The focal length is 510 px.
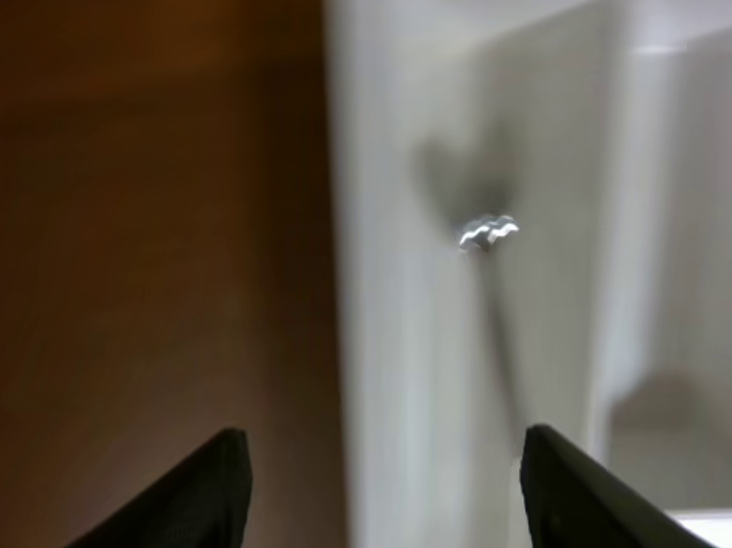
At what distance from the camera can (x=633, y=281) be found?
22.4cm

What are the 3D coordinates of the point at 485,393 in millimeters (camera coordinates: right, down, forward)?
(57, 57, 236)

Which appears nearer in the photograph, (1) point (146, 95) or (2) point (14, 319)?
(1) point (146, 95)

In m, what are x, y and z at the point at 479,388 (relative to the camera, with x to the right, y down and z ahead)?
(0.054, 0.054, 0.235)

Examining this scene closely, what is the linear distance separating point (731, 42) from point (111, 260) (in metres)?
0.263

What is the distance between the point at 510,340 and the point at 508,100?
4.15 inches

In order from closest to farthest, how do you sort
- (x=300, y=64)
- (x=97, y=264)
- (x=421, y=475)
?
(x=300, y=64) → (x=97, y=264) → (x=421, y=475)

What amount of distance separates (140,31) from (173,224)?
77 millimetres

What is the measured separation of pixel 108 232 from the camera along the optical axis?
22.2 cm

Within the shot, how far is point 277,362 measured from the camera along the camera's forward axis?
234 mm

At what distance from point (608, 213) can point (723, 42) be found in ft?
0.246

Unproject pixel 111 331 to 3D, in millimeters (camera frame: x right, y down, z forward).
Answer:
(-114, 26, 232)

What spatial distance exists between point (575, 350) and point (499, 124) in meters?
0.109

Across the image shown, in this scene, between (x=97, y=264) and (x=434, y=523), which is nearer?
(x=97, y=264)

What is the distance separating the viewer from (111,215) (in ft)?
0.722

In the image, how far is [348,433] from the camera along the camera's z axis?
0.242 meters

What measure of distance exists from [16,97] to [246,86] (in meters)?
0.093

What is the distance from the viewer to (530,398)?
235 mm

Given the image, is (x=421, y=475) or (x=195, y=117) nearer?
(x=195, y=117)

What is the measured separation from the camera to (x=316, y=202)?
0.714ft

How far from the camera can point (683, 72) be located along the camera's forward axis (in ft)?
0.648

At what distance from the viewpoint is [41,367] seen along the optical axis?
0.774 feet

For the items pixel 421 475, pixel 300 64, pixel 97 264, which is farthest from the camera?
pixel 421 475
